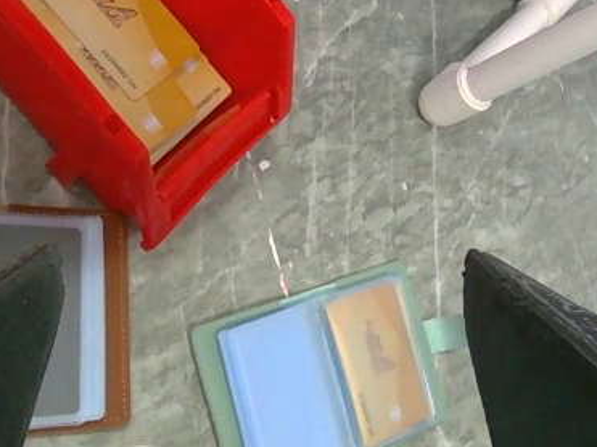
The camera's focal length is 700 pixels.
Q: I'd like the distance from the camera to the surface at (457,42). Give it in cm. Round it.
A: 54 centimeters.
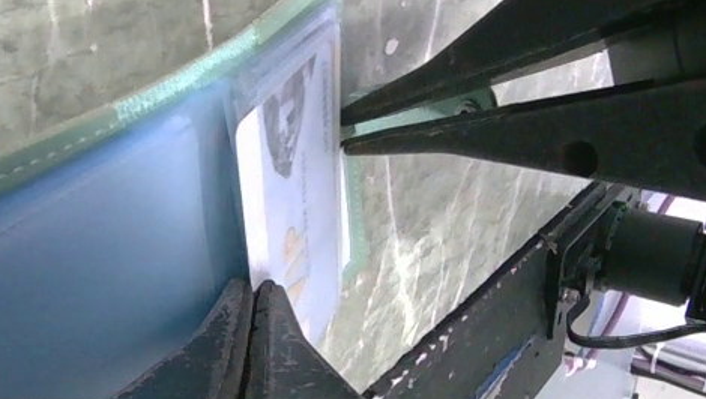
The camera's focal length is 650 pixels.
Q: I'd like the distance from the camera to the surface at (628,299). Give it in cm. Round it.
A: 62 centimeters.
